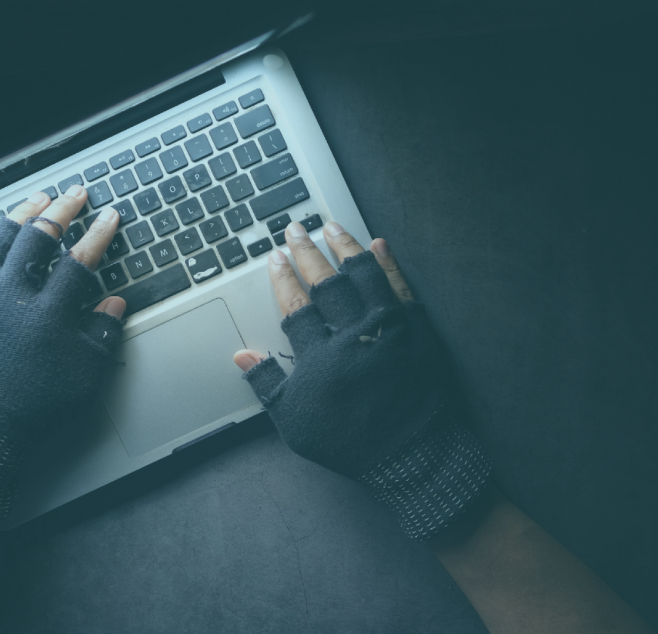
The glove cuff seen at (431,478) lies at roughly 0.413 metres from the camera.
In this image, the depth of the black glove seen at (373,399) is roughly 0.405 metres.
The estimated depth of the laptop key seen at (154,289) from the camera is 0.414 metres.
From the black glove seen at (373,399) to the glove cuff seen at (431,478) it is 0.073 metres.
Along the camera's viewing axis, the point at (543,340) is 0.448 metres out.
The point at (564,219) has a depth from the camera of 0.442 metres.
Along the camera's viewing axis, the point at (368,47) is 0.450 metres out.
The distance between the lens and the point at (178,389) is 0.422 metres.
